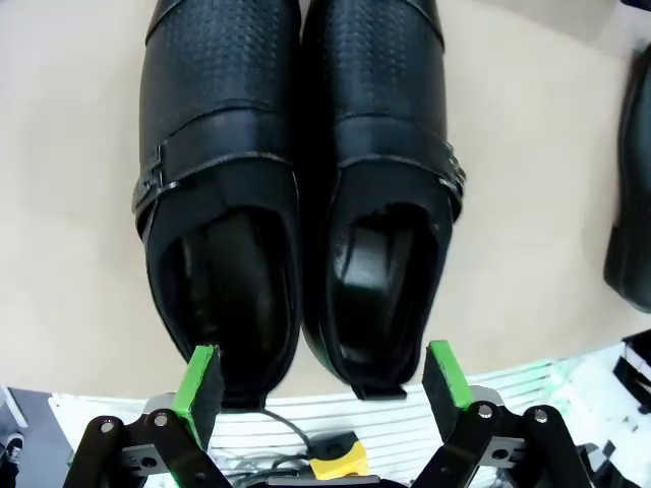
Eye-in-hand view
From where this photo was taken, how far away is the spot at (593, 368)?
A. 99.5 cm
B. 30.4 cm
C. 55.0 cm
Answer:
C. 55.0 cm
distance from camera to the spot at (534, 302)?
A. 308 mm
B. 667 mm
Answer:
A. 308 mm
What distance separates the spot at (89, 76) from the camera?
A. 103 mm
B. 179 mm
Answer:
B. 179 mm
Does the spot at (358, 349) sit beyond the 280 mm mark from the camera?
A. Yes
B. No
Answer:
B. No
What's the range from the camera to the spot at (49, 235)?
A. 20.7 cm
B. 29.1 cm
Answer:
A. 20.7 cm
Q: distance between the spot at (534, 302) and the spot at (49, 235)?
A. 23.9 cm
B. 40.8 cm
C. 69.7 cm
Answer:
B. 40.8 cm
